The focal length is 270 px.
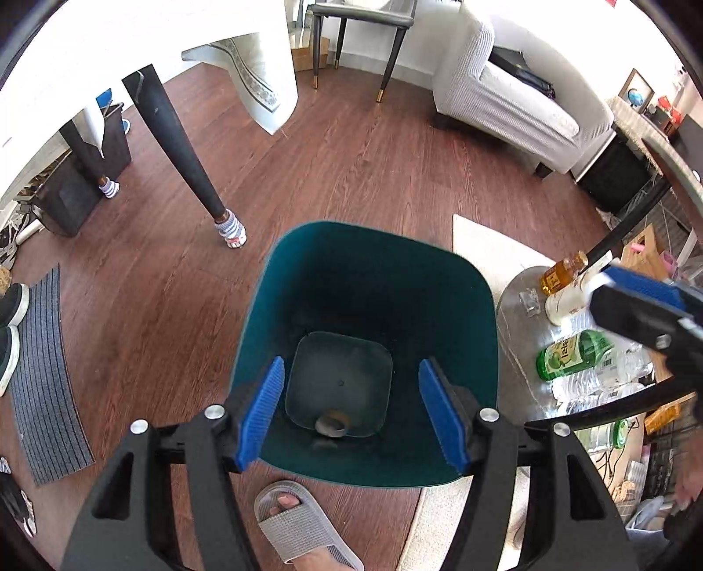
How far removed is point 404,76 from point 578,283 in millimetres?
1462

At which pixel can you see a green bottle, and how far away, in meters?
(570, 353), 0.309 meters

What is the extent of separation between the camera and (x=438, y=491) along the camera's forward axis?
1.268 ft

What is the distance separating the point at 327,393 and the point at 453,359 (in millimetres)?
243

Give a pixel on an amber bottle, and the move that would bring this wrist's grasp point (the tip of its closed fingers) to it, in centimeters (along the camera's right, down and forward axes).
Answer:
(562, 274), offset (42.5, -6.8, 28.2)

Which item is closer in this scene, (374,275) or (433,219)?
(374,275)

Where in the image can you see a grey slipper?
(303, 522)

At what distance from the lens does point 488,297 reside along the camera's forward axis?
0.813 feet

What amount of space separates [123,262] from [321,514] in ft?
2.246

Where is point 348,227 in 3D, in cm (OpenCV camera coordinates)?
(-0.1, -6.1, 25.7)

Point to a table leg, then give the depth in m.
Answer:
[175, 145], 0.279 m

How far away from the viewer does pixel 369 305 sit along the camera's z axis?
1.279 feet

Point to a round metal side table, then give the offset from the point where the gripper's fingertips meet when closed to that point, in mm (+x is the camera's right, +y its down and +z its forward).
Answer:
(514,351), offset (287, 69, 265)

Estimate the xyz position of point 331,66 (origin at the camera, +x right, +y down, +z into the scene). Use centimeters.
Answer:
(-10.5, -129.6, 115.9)

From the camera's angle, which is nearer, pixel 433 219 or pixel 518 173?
pixel 433 219

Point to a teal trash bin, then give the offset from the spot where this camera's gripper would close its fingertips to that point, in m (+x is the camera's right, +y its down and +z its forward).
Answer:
(478,308), offset (0.137, -0.017, 0.132)

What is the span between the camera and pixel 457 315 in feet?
0.980

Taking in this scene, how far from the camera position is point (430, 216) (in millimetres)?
682

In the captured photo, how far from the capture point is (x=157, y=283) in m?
0.480

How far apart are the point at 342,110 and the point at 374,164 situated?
1.231ft

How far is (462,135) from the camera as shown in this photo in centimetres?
96.3

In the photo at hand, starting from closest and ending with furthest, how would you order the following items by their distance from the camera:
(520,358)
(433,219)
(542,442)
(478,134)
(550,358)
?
(542,442), (550,358), (520,358), (433,219), (478,134)

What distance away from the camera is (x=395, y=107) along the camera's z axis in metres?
0.972
